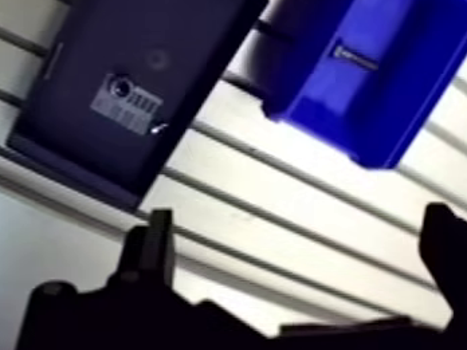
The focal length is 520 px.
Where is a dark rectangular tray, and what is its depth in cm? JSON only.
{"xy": [165, 8], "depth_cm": 39.2}
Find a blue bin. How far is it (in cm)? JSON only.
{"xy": [439, 83], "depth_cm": 36.1}
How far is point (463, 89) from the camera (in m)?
0.44
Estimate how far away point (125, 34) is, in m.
0.40
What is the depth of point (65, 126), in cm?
42.4
